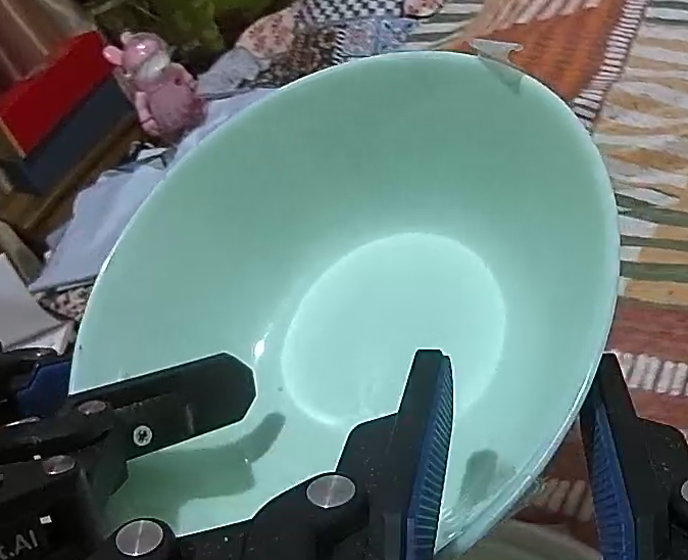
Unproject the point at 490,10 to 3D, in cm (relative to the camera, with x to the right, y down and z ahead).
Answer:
(14.2, -27.6, 59.3)

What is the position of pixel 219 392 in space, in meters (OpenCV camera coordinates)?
(-0.033, 0.029, 0.162)

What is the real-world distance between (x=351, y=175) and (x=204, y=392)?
7.6cm

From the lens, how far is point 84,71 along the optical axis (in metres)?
1.091

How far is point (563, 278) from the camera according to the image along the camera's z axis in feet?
0.435

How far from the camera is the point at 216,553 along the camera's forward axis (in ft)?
0.258

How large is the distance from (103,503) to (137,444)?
0.098 feet

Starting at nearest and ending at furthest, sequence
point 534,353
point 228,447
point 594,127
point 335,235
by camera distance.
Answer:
point 534,353
point 228,447
point 335,235
point 594,127

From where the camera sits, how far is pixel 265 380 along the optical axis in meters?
0.188

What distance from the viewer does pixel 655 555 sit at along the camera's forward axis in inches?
2.59

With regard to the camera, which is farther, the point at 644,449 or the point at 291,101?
the point at 291,101

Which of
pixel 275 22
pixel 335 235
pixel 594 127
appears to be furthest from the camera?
pixel 275 22

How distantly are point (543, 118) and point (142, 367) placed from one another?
12.5 centimetres

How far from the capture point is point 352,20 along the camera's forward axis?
1.018 metres

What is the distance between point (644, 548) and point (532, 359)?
0.256 feet

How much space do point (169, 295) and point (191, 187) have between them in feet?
0.108

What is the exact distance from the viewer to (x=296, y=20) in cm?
111.3

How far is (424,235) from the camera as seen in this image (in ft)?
0.599

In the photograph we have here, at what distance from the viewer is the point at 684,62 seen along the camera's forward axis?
0.390 meters

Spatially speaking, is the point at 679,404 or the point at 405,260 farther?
the point at 679,404

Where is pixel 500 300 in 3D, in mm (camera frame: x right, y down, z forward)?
(41, 6, 163)

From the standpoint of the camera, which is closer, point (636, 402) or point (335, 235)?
point (335, 235)

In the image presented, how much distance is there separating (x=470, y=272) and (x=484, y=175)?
0.091 ft
